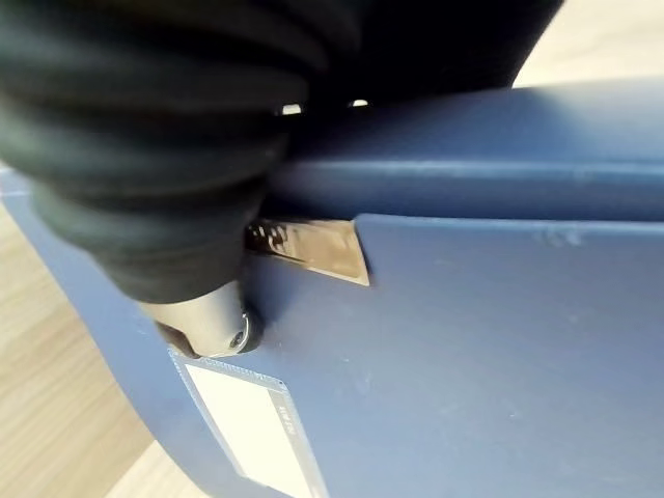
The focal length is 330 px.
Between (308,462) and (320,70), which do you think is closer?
(320,70)

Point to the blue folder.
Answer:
[467,312]

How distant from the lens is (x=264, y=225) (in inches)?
2.89

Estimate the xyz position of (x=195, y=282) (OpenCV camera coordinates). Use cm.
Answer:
(-2.7, 0.4, 7.3)

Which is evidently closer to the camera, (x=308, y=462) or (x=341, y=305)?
(x=341, y=305)

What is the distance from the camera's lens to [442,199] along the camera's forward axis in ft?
0.19

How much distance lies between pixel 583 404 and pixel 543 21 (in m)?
0.08

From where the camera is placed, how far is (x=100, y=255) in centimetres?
6.6

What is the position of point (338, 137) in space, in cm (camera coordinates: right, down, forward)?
(0.5, -2.7, 6.9)

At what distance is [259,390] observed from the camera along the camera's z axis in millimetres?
114

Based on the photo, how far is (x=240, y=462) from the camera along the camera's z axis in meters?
0.15

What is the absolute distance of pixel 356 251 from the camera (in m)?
0.07

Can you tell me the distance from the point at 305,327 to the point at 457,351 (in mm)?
38

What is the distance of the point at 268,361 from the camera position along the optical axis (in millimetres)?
103

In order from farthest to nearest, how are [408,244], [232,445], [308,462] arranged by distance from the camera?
[232,445]
[308,462]
[408,244]

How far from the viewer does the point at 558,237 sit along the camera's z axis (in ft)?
0.17

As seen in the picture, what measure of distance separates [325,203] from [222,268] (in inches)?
1.12

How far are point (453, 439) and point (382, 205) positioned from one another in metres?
0.07
